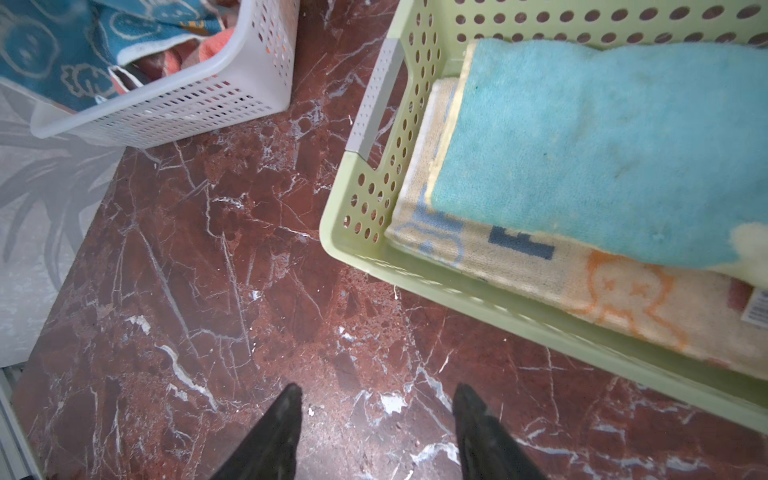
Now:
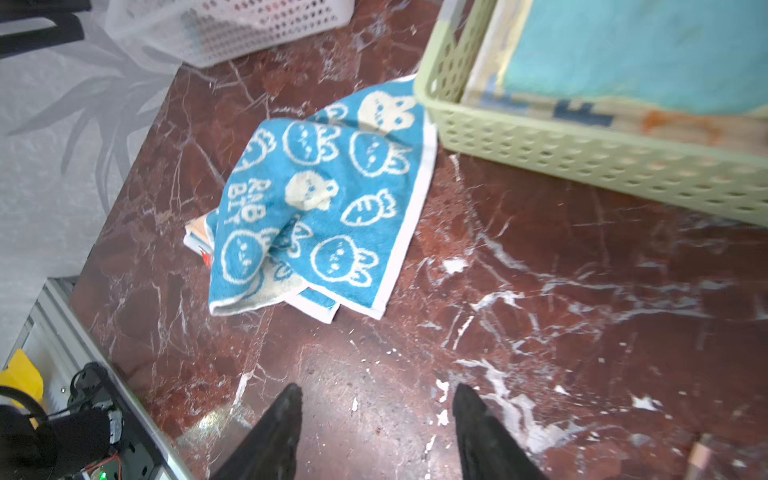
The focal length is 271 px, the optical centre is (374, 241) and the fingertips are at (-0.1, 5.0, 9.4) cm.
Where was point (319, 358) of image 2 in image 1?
out of view
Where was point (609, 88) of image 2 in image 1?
[545, 224]
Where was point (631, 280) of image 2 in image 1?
[586, 446]
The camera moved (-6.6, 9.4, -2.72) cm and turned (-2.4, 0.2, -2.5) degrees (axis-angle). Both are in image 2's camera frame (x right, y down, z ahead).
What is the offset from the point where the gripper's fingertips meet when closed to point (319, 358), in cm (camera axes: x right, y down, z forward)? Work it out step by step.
In image 1: out of view, so can't triangulate
Depth by eye ≈ 28.5 cm
Right of the camera ≈ -5.8 cm
Down from the camera ≈ 11.5 cm
Offset = (right, down, depth) - fingertips = (-5.8, 11.5, 28.5) - (-0.1, 5.0, 9.4) = (-5.7, 6.5, 19.1) cm
Between the fingers? no
